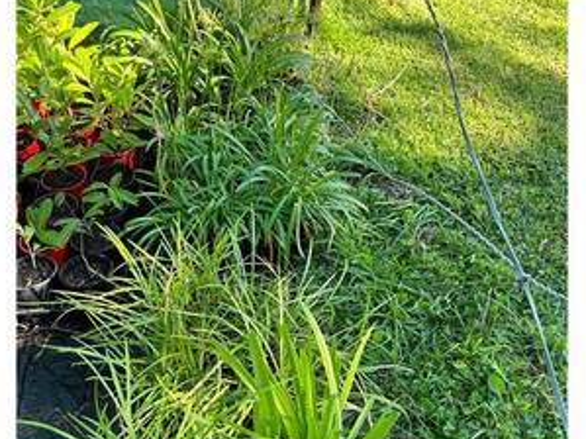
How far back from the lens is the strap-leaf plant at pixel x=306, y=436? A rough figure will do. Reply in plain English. Roughly 11 ft from the viewpoint.
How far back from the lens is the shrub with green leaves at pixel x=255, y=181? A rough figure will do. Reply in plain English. 14 ft or so.
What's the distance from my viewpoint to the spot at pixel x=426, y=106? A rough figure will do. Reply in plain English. Approximately 15 ft.
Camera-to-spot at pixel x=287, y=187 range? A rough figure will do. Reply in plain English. The depth is 14 ft.
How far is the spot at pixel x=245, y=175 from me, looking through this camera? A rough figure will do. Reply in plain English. Maybe 14 ft.
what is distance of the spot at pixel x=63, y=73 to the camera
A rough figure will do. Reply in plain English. The spot at pixel x=63, y=73 sits about 14 ft away.
